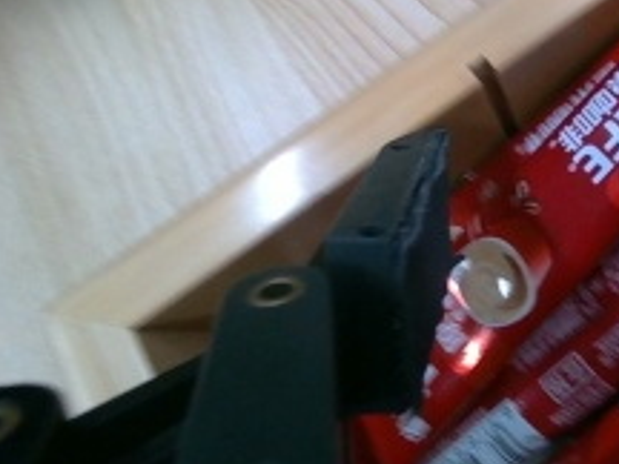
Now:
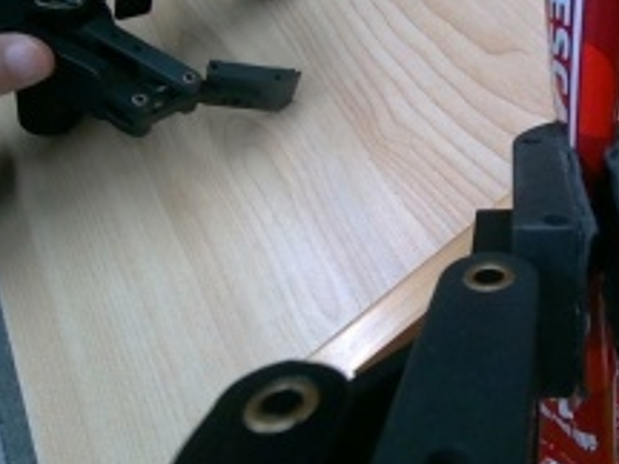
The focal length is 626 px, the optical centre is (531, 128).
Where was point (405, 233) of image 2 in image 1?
[291, 105]
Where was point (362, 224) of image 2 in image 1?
[234, 90]
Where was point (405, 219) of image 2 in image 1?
[293, 86]
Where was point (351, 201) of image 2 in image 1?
[220, 57]
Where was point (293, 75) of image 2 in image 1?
out of view
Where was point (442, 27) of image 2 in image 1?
out of view
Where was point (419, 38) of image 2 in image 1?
out of view
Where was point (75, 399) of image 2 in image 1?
out of view
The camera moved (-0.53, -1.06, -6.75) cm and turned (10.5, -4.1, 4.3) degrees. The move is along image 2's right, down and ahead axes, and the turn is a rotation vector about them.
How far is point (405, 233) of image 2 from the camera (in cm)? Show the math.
Same point in image 1: (291, 105)
Lens distortion: small
With the camera's turn undone = (291, 105) rotated by (-10.5, 4.1, -4.3) degrees = (342, 236)
Parallax in x = 342 - 405 = -63 px
Pixels from centre = 342 - 531 = -189 px
Depth = (focal length * move right - pixels from centre * move ahead) / parallax = (626 * (-0.53) - (-189) * (-6.75)) / (-63) = (-331.78 - 1275.75) / (-63) = -1607.53 / (-63) = 25.5 cm
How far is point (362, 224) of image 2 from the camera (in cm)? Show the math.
Same point in image 1: (234, 90)
Lens distortion: small
With the camera's turn undone = (234, 90) rotated by (-10.5, 4.1, -4.3) degrees = (287, 225)
Parallax in x = 287 - 362 = -75 px
Pixels from centre = 287 - 531 = -244 px
Depth = (focal length * move right - pixels from centre * move ahead) / parallax = (626 * (-0.53) - (-244) * (-6.75)) / (-75) = (-331.78 - 1647) / (-75) = -1978.78 / (-75) = 26.4 cm
